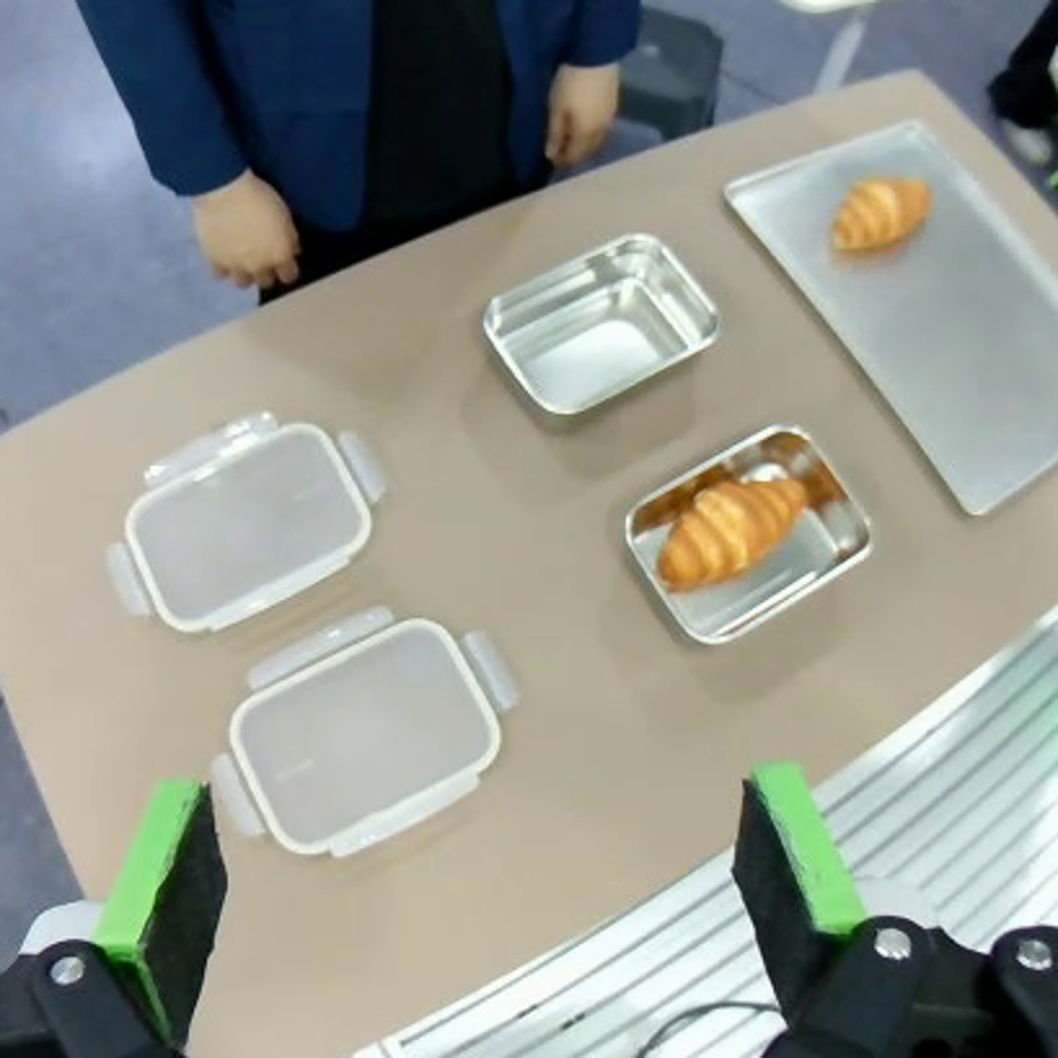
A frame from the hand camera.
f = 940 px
Before I pick it up, is the bread seen at (735, 523) wider than 6 inches?

No.

Judging from the image, how far is the croissant seen at (880, 213) from the bread seen at (735, 523)? Measure in inches.

15.4 inches.

Is it the bread seen at (735, 523) or the tray seen at (989, 360) that's closer to the camera?

The bread.

